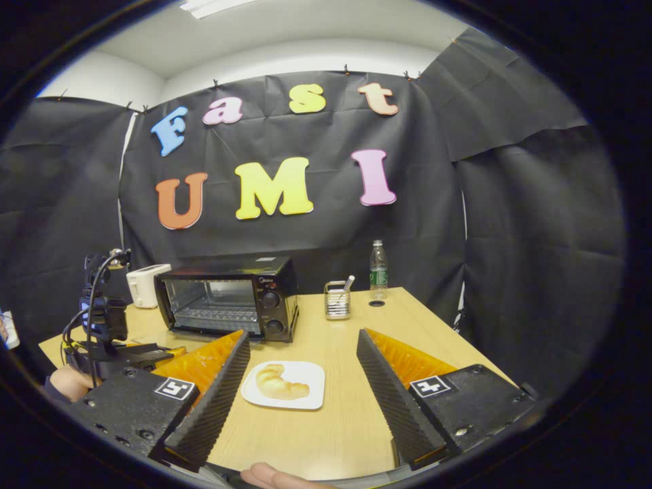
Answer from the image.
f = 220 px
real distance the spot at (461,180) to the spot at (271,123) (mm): 971
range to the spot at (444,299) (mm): 918
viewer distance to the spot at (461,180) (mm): 842
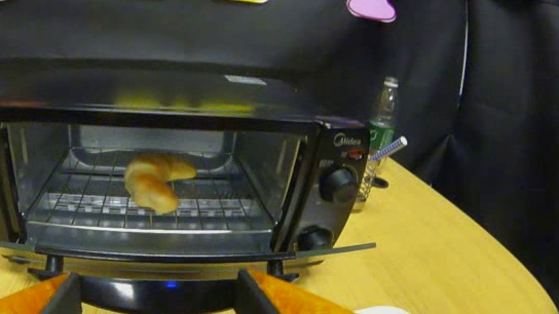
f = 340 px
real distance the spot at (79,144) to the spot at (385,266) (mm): 429
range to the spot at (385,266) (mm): 372
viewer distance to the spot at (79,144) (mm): 366
